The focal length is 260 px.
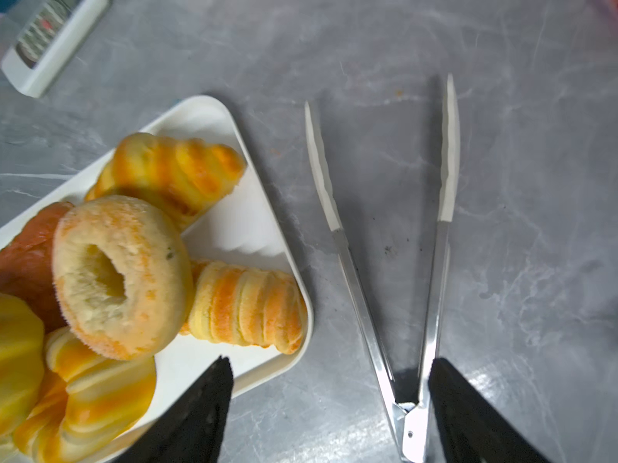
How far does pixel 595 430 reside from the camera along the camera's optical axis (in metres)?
0.144

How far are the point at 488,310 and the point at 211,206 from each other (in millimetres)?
218

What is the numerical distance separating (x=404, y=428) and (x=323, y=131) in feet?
0.681

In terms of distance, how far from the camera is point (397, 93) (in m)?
0.194

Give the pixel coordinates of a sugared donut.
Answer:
[121, 276]

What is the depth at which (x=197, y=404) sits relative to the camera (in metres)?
0.078

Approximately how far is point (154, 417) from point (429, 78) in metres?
0.333

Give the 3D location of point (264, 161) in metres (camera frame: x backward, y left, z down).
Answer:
(-0.220, 0.036, -0.055)

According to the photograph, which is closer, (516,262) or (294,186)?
(516,262)

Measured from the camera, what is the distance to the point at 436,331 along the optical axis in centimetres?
17.1

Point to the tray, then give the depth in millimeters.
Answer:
(237, 236), 218 millimeters

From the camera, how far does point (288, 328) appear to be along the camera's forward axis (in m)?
0.176

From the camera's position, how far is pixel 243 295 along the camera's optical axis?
18.1 centimetres

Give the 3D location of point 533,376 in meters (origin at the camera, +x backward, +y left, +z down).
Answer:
(-0.155, -0.141, 0.086)

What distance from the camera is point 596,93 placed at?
157mm

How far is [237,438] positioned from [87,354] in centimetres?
12.2

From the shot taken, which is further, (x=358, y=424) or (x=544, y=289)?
(x=358, y=424)

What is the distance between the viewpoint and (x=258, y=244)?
0.212 metres
